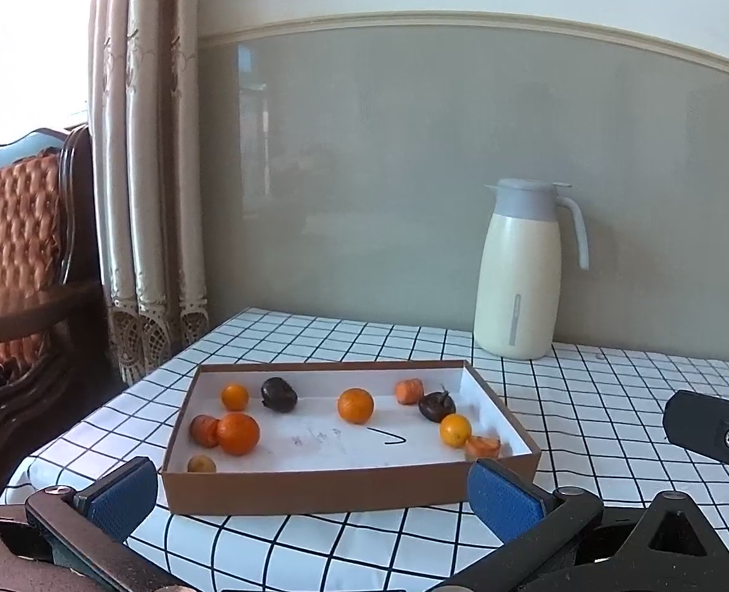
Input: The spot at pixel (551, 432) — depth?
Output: 19.9 inches.
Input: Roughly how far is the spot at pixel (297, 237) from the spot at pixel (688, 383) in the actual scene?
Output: 29.3 inches.
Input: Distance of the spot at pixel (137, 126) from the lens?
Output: 28.7 inches.
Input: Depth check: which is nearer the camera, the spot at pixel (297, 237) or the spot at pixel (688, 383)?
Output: The spot at pixel (688, 383).
